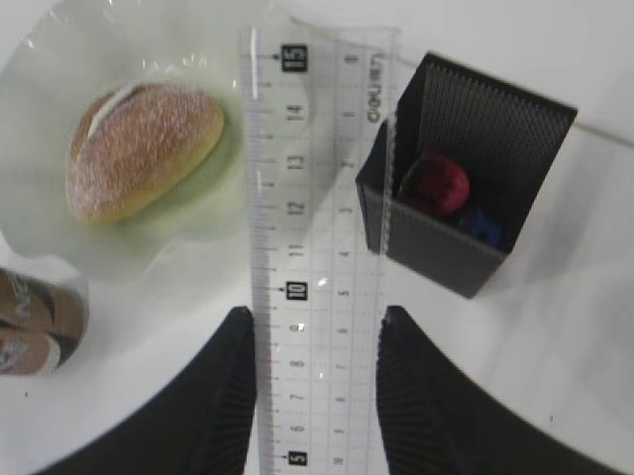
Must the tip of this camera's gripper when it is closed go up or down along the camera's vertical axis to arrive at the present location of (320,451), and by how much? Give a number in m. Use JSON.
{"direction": "down", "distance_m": 0.035}

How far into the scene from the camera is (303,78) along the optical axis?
0.09 m

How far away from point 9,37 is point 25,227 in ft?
0.72

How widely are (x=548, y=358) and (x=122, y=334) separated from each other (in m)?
0.26

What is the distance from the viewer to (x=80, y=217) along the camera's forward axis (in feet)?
1.03

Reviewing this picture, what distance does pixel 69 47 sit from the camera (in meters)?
0.35

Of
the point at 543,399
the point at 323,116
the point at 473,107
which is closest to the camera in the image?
the point at 323,116

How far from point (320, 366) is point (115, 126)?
0.23 meters

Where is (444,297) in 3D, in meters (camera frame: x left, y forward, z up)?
(-0.077, 0.299, -0.048)

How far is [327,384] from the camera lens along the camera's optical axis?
0.391 ft

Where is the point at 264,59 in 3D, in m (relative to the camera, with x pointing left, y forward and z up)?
(0.010, 0.090, 0.029)

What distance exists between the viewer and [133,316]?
326 mm

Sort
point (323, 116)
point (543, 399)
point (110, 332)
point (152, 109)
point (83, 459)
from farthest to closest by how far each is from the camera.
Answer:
1. point (110, 332)
2. point (152, 109)
3. point (543, 399)
4. point (323, 116)
5. point (83, 459)

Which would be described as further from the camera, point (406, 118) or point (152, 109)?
point (152, 109)

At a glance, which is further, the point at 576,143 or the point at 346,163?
the point at 576,143

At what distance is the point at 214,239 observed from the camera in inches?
13.10

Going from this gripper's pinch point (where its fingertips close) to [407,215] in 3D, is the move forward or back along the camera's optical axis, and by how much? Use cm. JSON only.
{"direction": "forward", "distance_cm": 9.2}

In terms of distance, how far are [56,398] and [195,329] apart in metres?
0.10

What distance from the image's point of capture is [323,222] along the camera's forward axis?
10.2 centimetres

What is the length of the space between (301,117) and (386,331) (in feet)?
0.15

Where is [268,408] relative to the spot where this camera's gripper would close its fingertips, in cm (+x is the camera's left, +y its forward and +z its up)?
(1.1, 0.2, -2.2)

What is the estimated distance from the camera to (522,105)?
0.22 m

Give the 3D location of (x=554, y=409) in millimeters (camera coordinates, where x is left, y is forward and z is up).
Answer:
(-130, 270, -105)

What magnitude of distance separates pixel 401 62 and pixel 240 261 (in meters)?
0.18

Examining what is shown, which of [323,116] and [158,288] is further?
[158,288]

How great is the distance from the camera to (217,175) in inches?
13.60

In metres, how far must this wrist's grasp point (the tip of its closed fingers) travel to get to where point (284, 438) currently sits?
0.03
